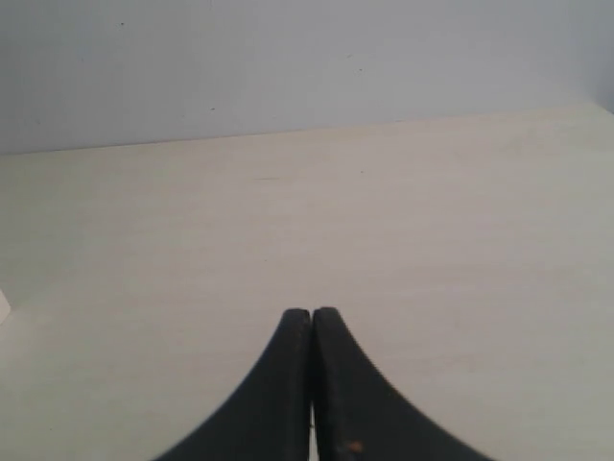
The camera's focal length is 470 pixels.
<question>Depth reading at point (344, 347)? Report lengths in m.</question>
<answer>0.095</answer>
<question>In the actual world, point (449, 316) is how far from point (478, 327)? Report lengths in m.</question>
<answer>0.022</answer>
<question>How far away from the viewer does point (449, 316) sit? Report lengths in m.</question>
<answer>0.370</answer>
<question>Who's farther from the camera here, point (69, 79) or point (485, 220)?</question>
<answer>point (69, 79)</answer>
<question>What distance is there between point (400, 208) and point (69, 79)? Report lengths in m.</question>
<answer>0.482</answer>
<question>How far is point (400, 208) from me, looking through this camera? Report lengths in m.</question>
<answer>0.504</answer>
